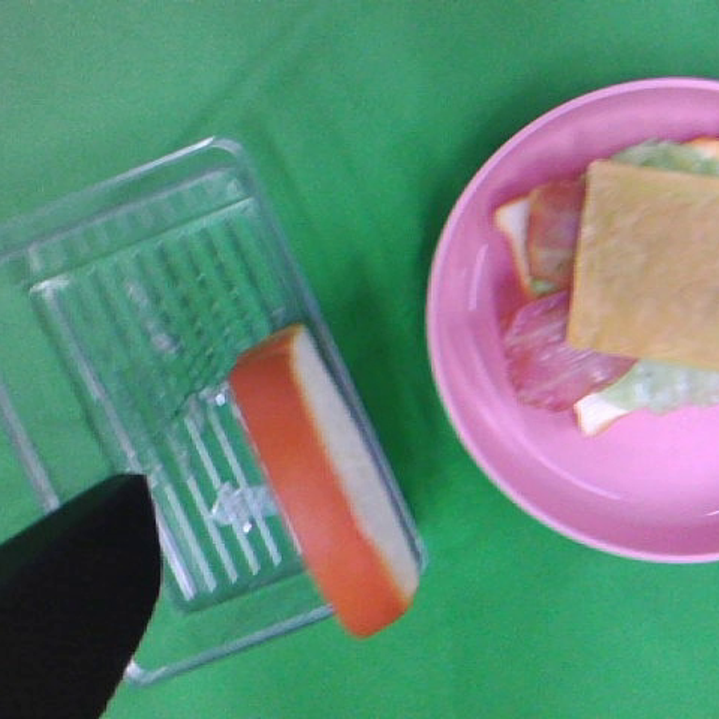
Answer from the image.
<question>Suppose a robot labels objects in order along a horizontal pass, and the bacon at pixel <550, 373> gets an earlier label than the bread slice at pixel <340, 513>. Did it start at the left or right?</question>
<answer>Right.</answer>
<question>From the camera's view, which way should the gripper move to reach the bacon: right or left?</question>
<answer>Right.</answer>
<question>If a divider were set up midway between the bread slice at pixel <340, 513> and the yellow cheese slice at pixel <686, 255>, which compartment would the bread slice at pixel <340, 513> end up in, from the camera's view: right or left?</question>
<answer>Left.</answer>
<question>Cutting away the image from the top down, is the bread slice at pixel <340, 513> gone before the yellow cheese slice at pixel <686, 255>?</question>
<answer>No.</answer>
